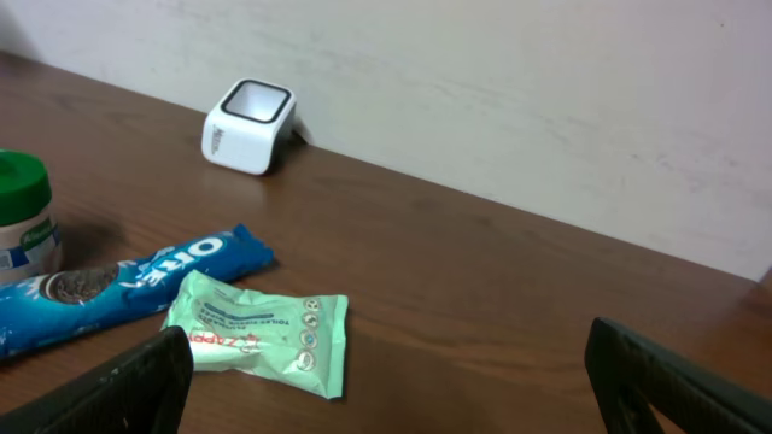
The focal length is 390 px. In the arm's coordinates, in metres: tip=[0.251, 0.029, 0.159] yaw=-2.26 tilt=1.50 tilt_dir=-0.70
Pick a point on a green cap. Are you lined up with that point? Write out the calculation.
Green cap: pixel (25, 188)
Where the gripper would land if lowered vertically: below the image
Gap right in the image ≈ -0.215 m
Gap up in the image ≈ 0.155 m
Image right, in the arm's axes = (cos(yaw), sin(yaw)) = (cos(-2.26), sin(-2.26)) = (-0.636, -0.772)
Image up, in the arm's axes = (-sin(yaw), cos(yaw)) = (0.772, -0.636)
Move = gap right × image right + gap up × image up = -0.215 × (-0.636, -0.772) + 0.155 × (0.772, -0.636) = (0.256, 0.067) m
Target = tip + move = (0.251, 0.029) + (0.256, 0.067) = (0.507, 0.096) m
Length of the move = √(0.256² + 0.067²) = 0.265 m
Lined up (within 0.02 m)? 0.265 ≥ 0.02, so no
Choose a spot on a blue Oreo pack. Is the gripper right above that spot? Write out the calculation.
Blue Oreo pack: pixel (68, 303)
Where the gripper would land if lowered vertically: below the image
Gap right in the image ≈ -0.175 m
Gap up in the image ≈ 0.121 m
Image right, in the arm's axes = (cos(yaw), sin(yaw)) = (cos(-2.26), sin(-2.26)) = (-0.636, -0.772)
Image up, in the arm's axes = (-sin(yaw), cos(yaw)) = (0.772, -0.636)
Move = gap right × image right + gap up × image up = -0.175 × (-0.636, -0.772) + 0.121 × (0.772, -0.636) = (0.205, 0.058) m
Target = tip + move = (0.251, 0.029) + (0.205, 0.058) = (0.456, 0.087) m
Length of the move = √(0.205² + 0.058²) = 0.213 m
Lined up (within 0.02 m)? 0.213 ≥ 0.02, so no
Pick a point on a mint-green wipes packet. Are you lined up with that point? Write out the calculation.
Mint-green wipes packet: pixel (272, 336)
Where the gripper would land if lowered vertically: below the image
Gap right in the image ≈ -0.045 m
Gap up in the image ≈ 0.121 m
Image right, in the arm's axes = (cos(yaw), sin(yaw)) = (cos(-2.26), sin(-2.26)) = (-0.636, -0.772)
Image up, in the arm's axes = (-sin(yaw), cos(yaw)) = (0.772, -0.636)
Move = gap right × image right + gap up × image up = -0.045 × (-0.636, -0.772) + 0.121 × (0.772, -0.636) = (0.122, -0.042) m
Target = tip + move = (0.251, 0.029) + (0.122, -0.042) = (0.373, -0.013) m
Length of the move = √(0.122² + (-0.042)²) = 0.129 m
Lined up (within 0.02 m)? 0.129 ≥ 0.02, so no
